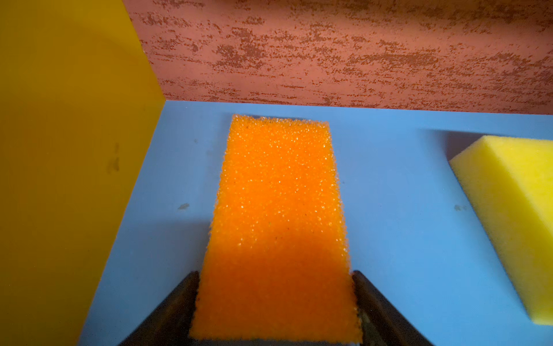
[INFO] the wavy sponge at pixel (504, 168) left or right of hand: Right.
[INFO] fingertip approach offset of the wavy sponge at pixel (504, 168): 4.4 cm.
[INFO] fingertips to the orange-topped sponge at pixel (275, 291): 1.2 cm.
